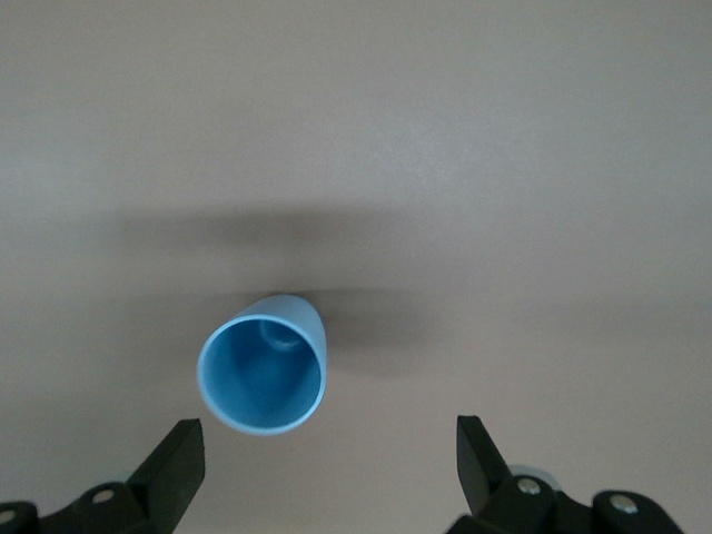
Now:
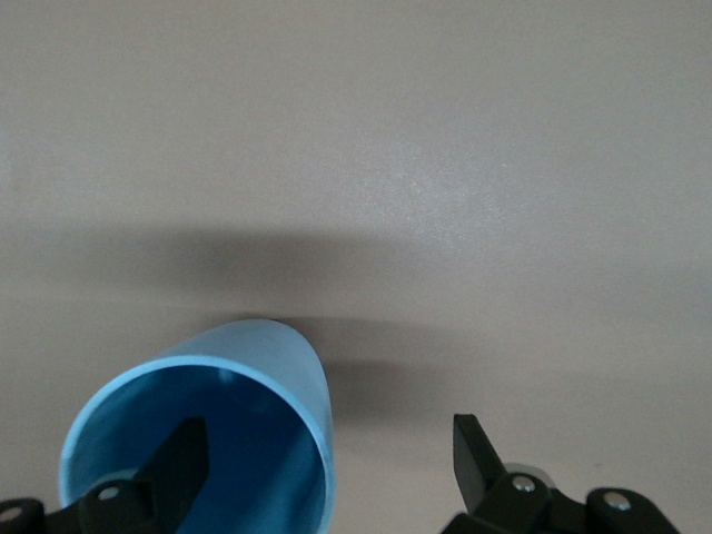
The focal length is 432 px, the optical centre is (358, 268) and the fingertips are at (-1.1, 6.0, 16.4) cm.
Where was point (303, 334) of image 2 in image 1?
[316, 307]
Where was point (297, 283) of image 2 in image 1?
[312, 257]
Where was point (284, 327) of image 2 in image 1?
[301, 301]
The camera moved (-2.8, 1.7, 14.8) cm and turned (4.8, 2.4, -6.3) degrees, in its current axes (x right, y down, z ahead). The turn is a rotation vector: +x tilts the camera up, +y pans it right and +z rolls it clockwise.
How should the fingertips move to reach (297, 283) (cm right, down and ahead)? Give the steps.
Same point in image 1: (312, 257)
Lens distortion: small
Corrected for the turn = (312, 257) rotated by (-4.8, -2.4, 6.3) degrees = (293, 287)
Parallax in x = 293 - 297 = -4 px, too small to triangulate
Depth ~ 21.6 cm
Right of the camera = (x - centre x) * depth / focal length = (297 - 358) * 21.6 / 432 = -3.1 cm
Down from the camera = (y - centre y) * depth / focal length = (283 - 268) * 21.6 / 432 = 0.8 cm
Offset = (right, down, depth) - fingertips = (-3.1, 0.8, 21.6) - (-1.1, 6.0, 16.4) = (-2.0, -5.2, 5.2) cm
Would the fingertips close on that exact spot? no
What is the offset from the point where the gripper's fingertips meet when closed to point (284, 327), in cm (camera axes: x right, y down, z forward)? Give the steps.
Same point in image 1: (301, 301)
Lens distortion: small
Corrected for the turn = (301, 301) rotated by (-4.8, -2.4, 6.3) degrees = (277, 330)
Parallax in x = 277 - 284 = -7 px, too small to triangulate
Depth ~ 21.0 cm
Right of the camera = (x - centre x) * depth / focal length = (284 - 358) * 21.0 / 432 = -3.6 cm
Down from the camera = (y - centre y) * depth / focal length = (327 - 268) * 21.0 / 432 = 2.9 cm
Offset = (right, down, depth) - fingertips = (-3.6, 2.9, 21.0) - (-1.1, 6.0, 16.4) = (-2.5, -3.1, 4.6) cm
Would the fingertips close on that exact spot? no
